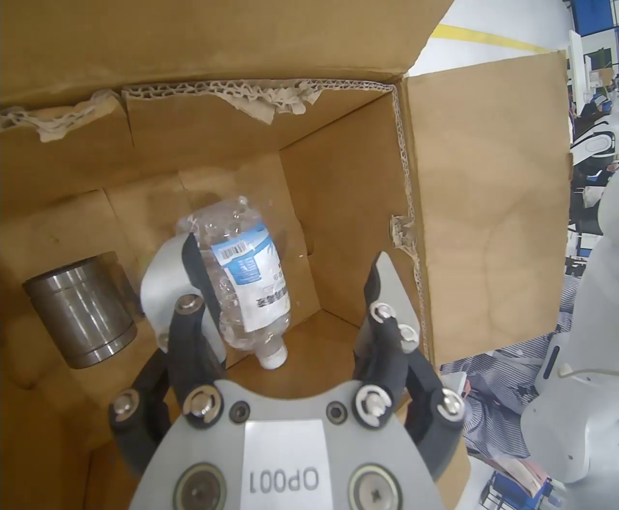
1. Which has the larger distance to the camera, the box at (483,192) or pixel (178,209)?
Pixel (178,209)
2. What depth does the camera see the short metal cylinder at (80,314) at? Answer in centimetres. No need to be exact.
About 15 centimetres
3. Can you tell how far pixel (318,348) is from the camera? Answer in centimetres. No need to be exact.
About 26 centimetres
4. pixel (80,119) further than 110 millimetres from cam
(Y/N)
N
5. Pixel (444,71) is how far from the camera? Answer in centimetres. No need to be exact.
About 14 centimetres
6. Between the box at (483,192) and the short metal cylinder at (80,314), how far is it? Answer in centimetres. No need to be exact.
About 29 centimetres
